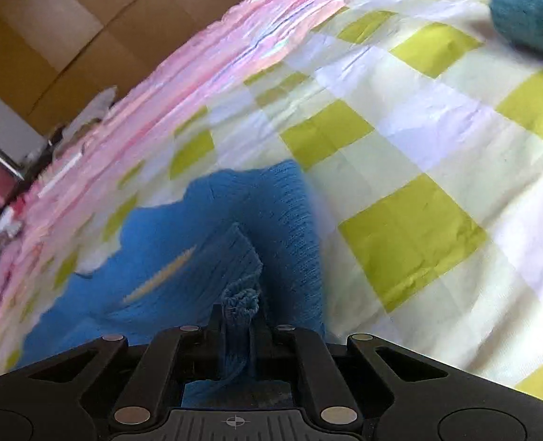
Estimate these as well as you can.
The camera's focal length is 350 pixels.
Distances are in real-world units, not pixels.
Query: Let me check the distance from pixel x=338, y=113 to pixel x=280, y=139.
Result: 4.9 centimetres
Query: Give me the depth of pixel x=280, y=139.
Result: 26.4 centimetres
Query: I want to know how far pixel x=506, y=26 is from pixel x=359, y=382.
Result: 21.7 centimetres
